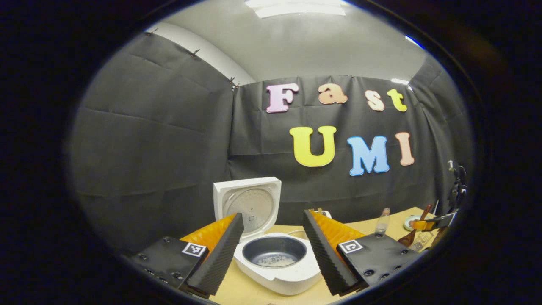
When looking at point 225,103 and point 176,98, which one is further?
point 225,103

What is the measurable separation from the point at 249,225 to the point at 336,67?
3.173 meters

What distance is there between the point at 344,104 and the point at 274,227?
122.7cm

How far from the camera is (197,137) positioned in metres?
0.861

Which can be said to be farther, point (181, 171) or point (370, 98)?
point (370, 98)

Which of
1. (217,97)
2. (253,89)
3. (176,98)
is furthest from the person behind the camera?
(253,89)

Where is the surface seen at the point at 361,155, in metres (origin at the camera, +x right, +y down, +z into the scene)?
(0.669, 0.003, 0.844)

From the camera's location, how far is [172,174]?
64.1 cm

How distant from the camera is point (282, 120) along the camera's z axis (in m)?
1.101

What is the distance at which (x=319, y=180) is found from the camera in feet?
2.995

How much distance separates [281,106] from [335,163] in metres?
0.712

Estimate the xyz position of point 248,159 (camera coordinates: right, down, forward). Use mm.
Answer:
(-193, 43, 1106)

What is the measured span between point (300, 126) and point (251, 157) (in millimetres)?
482

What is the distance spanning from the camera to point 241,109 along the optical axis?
4.105ft

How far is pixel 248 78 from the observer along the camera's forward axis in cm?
280.2

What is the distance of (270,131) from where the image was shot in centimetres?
111.0

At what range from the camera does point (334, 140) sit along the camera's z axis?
3.041ft

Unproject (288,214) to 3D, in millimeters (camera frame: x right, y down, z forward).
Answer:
(125, 509, 930)

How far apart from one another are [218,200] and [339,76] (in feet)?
4.794

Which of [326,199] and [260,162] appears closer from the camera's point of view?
[326,199]

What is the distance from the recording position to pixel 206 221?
0.792 m

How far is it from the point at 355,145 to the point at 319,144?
0.279 m

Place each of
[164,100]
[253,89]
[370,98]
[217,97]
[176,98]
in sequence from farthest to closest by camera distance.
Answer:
[253,89] > [217,97] > [370,98] > [176,98] > [164,100]
